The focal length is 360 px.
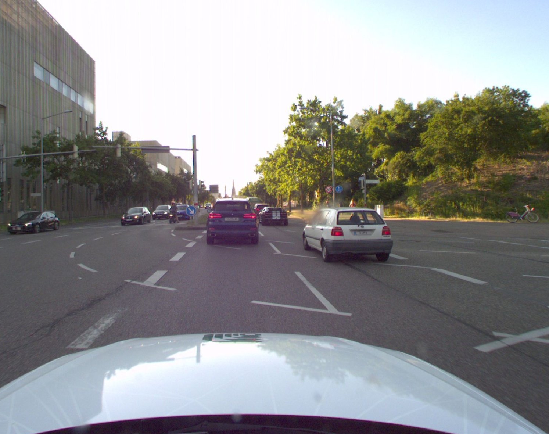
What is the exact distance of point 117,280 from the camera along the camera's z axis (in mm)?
6967

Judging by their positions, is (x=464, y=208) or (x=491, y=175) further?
(x=491, y=175)

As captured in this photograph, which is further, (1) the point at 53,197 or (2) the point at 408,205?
(1) the point at 53,197

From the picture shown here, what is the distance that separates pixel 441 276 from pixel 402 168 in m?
38.7

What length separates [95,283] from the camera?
22.5 feet

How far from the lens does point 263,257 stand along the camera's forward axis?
406 inches

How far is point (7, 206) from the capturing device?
33.9m

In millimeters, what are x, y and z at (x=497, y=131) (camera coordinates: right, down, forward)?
(18287, -7178, 32369)

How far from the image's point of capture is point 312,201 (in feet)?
248

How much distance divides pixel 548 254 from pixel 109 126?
47276mm

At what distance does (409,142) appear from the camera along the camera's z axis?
1970 inches

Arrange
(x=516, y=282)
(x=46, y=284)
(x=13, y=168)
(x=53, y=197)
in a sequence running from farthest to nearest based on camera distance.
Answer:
(x=53, y=197) → (x=13, y=168) → (x=516, y=282) → (x=46, y=284)

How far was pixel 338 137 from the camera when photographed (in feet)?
122

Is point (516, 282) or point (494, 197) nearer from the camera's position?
point (516, 282)

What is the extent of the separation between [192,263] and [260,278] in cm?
255

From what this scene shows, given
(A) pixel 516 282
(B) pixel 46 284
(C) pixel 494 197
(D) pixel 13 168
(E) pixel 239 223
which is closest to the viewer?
(B) pixel 46 284

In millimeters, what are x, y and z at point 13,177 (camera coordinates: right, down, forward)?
(-28356, -4181, 34863)

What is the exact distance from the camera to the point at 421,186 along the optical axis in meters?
39.8

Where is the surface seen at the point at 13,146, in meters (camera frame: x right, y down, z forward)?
(-28.48, -7.56, 34.85)

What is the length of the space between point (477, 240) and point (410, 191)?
24.5m

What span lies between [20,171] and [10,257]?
1295 inches

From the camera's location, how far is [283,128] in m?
37.0

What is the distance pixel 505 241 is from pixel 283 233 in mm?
9303
